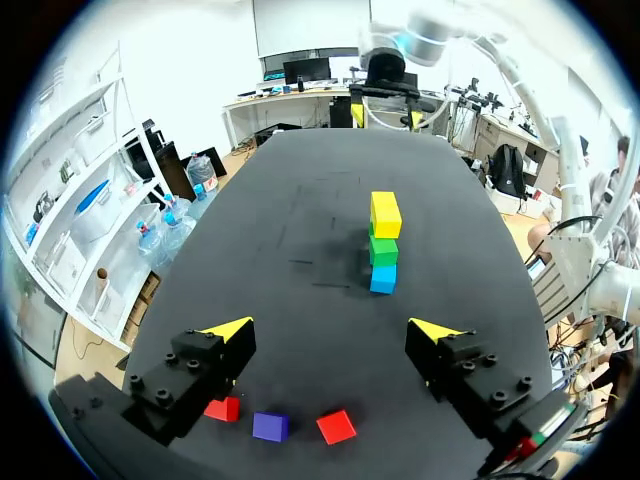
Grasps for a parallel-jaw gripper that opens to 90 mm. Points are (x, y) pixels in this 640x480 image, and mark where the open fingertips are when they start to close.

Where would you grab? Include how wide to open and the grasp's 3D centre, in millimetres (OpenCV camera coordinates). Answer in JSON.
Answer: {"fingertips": [[363, 234], [405, 236]], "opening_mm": 54, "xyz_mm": [70, -11, 261]}

